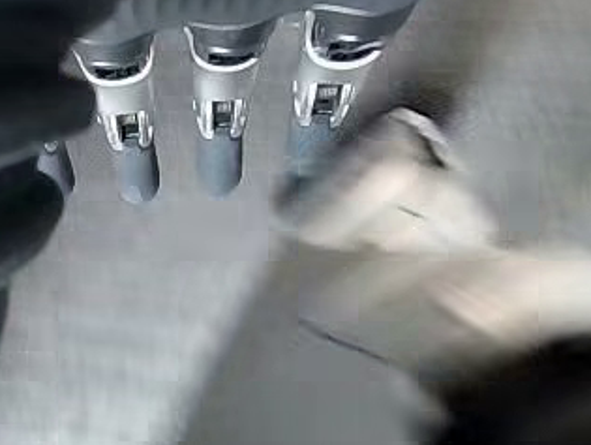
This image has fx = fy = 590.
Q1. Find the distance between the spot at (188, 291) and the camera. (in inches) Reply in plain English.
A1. Maybe 26.7 inches.

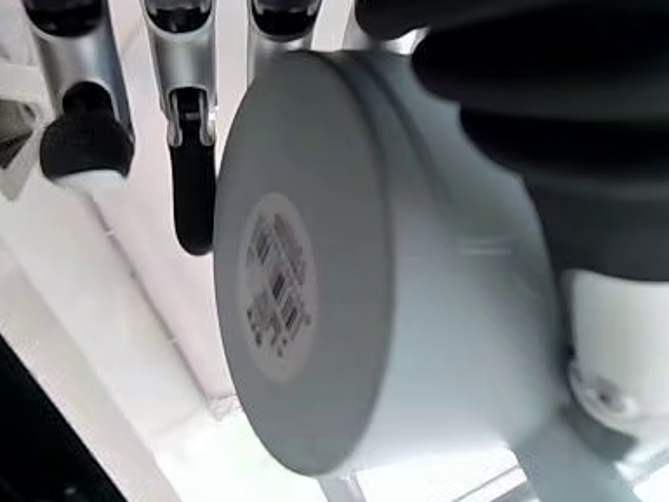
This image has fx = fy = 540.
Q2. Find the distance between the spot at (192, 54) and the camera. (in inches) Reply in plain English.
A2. Maybe 5.6 inches.

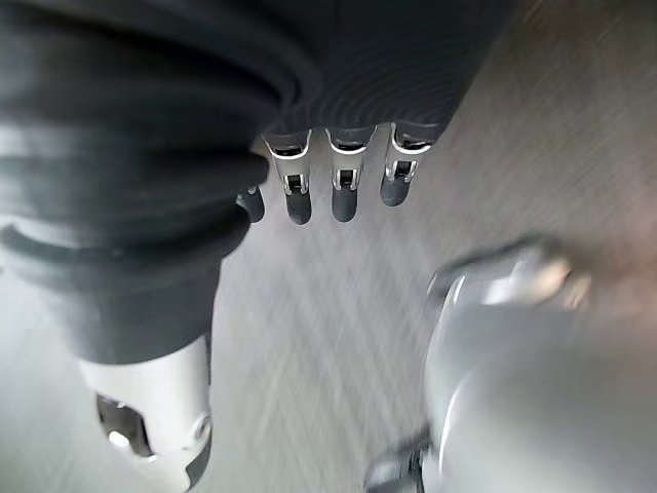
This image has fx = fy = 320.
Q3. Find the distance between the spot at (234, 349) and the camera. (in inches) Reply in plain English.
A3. Maybe 23.6 inches.

